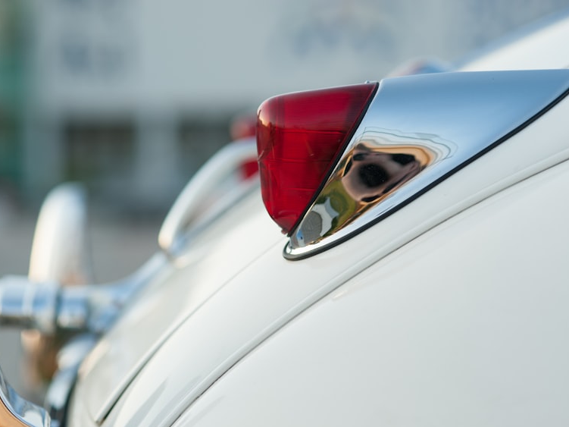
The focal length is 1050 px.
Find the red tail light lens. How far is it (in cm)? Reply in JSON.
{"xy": [303, 144], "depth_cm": 67.1}
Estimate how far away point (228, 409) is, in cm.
67.7
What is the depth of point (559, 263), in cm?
64.1
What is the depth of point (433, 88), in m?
0.677
